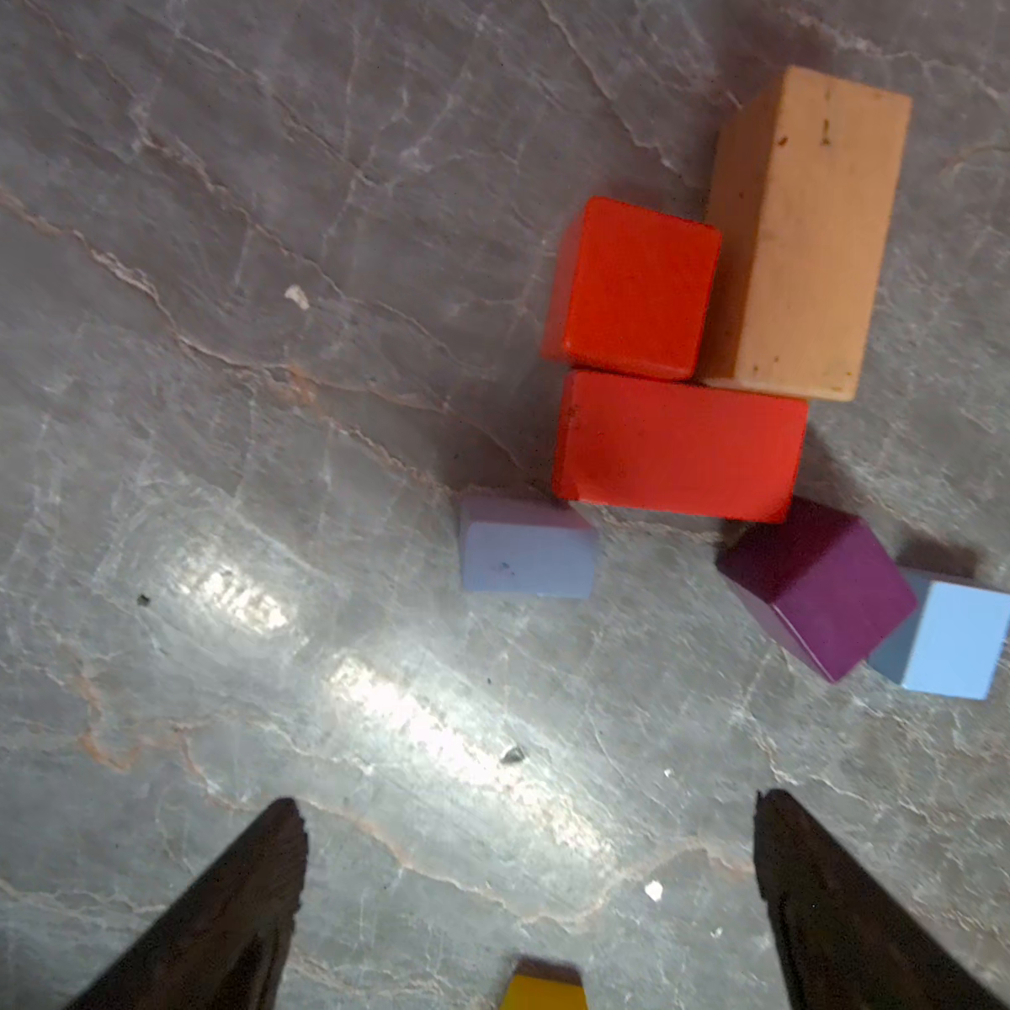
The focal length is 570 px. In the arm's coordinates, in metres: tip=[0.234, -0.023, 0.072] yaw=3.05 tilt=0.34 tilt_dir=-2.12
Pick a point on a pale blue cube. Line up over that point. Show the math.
Pale blue cube: pixel (531, 559)
Where the gripper would land: (495, 657)
Error right in the picture ≈ 0.006 m
Error up in the picture ≈ 0.034 m
Picture right, in the arm's axes = (cos(yaw), sin(yaw)) = (cos(3.05), sin(3.05)) = (-0.996, 0.091)
Picture up, in the arm's axes = (-sin(yaw), cos(yaw)) = (-0.091, -0.996)
Move = error right · picture right + error up · picture up = 0.006 · (-0.996, 0.091) + 0.034 · (-0.091, -0.996) = (-0.009, -0.033) m
New position = tip + move = (0.234, -0.023) + (-0.009, -0.033) = (0.225, -0.056) m
Length of the move = √((-0.009)² + (-0.033)²) = 0.034 m
Lined up before the move (within 0.02 m)? 0.034 ≥ 0.02, so no
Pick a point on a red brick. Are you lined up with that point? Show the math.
Red brick: pixel (677, 447)
Where the gripper would land: (495, 657)
Error right in the picture ≈ 0.043 m
Error up in the picture ≈ 0.054 m
Picture right, in the arm's axes = (cos(yaw), sin(yaw)) = (cos(3.05), sin(3.05)) = (-0.996, 0.091)
Picture up, in the arm's axes = (-sin(yaw), cos(yaw)) = (-0.091, -0.996)
Move = error right · picture right + error up · picture up = 0.043 · (-0.996, 0.091) + 0.054 · (-0.091, -0.996) = (-0.048, -0.050) m
New position = tip + move = (0.234, -0.023) + (-0.048, -0.050) = (0.186, -0.073) m
Length of the move = √((-0.048)² + (-0.050)²) = 0.069 m
Lined up (within 0.02 m)? 0.069 ≥ 0.02, so no
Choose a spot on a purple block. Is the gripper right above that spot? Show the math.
Purple block: pixel (817, 586)
Where the gripper would land: (495, 657)
Error right in the picture ≈ 0.073 m
Error up in the picture ≈ 0.025 m
Picture right, in the arm's axes = (cos(yaw), sin(yaw)) = (cos(3.05), sin(3.05)) = (-0.996, 0.091)
Picture up, in the arm's axes = (-sin(yaw), cos(yaw)) = (-0.091, -0.996)
Move = error right · picture right + error up · picture up = 0.073 · (-0.996, 0.091) + 0.025 · (-0.091, -0.996) = (-0.075, -0.018) m
New position = tip + move = (0.234, -0.023) + (-0.075, -0.018) = (0.159, -0.041) m
Length of the move = √((-0.075)² + (-0.018)²) = 0.077 m
Lined up (within 0.02 m)? 0.077 ≥ 0.02, so no
